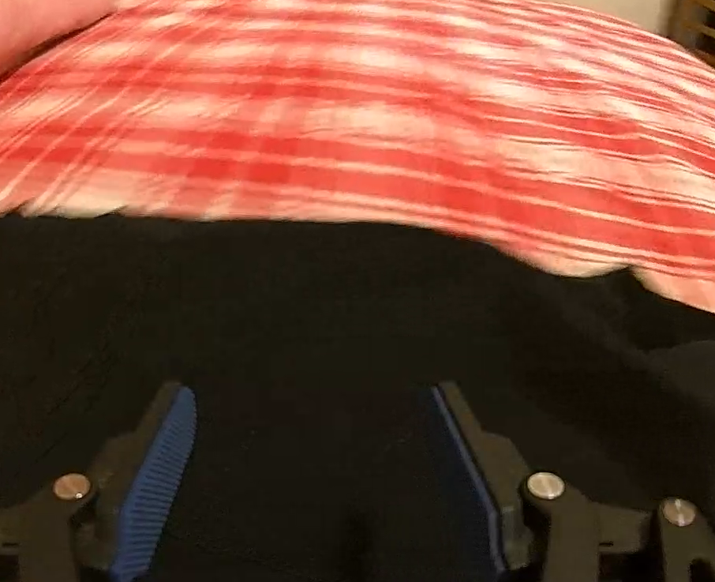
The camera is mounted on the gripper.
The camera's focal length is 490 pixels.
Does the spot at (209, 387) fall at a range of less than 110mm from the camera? no
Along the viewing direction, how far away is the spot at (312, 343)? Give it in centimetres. 18.3cm
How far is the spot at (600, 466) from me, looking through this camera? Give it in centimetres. 17.5cm
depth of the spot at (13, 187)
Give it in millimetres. 281mm
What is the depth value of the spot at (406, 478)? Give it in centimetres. 15.9cm
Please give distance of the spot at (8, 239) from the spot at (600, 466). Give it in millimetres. 287mm
